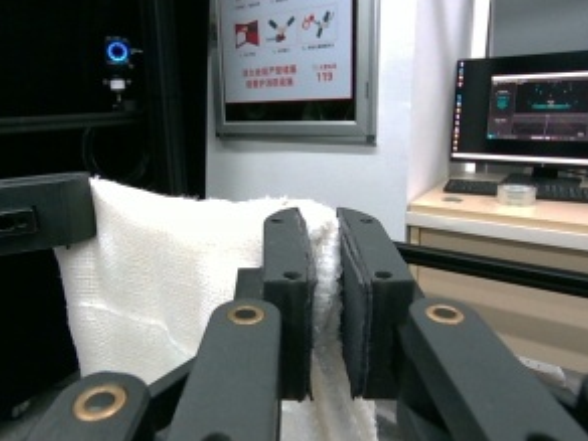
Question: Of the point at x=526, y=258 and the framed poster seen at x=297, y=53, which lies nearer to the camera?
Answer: The point at x=526, y=258 sits closer.

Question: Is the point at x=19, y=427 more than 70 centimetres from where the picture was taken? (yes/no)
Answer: Yes.

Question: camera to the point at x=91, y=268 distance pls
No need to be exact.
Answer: It's roughly 16 centimetres from the lens.

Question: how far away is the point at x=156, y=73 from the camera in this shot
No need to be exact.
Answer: 132 centimetres, roughly.

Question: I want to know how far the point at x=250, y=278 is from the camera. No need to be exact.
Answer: It's about 9 centimetres away.

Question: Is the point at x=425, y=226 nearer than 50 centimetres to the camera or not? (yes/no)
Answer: No.

